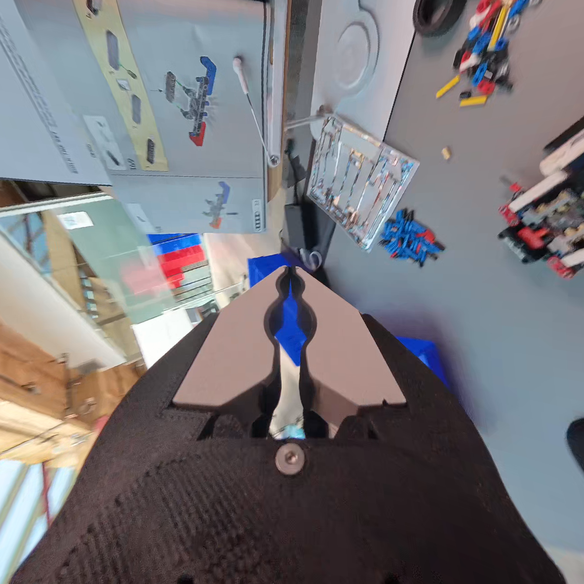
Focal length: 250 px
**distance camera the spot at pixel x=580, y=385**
around 265 mm

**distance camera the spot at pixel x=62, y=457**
around 4464 mm

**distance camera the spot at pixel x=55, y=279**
around 3693 mm

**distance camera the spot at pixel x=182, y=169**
around 299 mm

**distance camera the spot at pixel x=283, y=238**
around 693 mm

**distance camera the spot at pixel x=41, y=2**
around 185 mm

